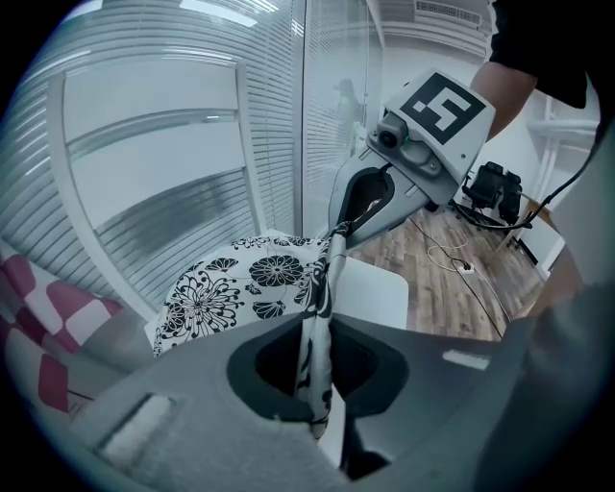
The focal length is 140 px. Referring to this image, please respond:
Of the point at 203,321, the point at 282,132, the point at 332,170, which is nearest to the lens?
the point at 203,321

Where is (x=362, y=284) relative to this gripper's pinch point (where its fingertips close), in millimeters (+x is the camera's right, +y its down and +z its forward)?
(92, 26, 148)

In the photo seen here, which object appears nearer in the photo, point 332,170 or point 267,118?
point 267,118

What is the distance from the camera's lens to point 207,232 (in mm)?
361

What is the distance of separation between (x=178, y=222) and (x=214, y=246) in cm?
13.5

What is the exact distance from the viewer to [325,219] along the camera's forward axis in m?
1.101

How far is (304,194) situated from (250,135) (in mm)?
437

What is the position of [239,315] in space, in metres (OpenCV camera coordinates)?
(-0.112, 0.117, 0.205)

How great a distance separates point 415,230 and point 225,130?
1.601 meters

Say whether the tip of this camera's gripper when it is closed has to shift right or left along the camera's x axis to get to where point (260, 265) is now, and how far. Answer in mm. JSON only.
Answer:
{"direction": "left", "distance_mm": 110}

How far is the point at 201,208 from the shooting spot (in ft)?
1.065

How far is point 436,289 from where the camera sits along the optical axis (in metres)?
0.712

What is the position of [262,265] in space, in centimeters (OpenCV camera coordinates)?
(-9.8, 4.8, 29.3)

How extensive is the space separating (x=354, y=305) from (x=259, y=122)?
0.556 metres

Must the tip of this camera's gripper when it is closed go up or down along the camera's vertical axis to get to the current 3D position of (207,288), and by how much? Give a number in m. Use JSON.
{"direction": "down", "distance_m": 0.034}

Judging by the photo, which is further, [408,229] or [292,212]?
[408,229]

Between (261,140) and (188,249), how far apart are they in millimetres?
401

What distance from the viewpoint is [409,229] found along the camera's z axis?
4.157 ft

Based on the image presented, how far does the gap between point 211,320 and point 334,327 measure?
8.60 inches

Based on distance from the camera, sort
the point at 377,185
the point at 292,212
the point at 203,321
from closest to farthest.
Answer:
the point at 377,185, the point at 203,321, the point at 292,212

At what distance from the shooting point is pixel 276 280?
0.268 metres

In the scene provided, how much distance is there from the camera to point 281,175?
0.561 metres

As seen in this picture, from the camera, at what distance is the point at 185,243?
0.312m

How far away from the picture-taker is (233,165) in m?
0.272

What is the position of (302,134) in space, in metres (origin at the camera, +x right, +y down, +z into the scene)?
(-0.030, -0.446, 0.511)

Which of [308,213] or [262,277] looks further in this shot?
[308,213]

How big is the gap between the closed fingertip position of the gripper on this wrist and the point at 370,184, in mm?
144
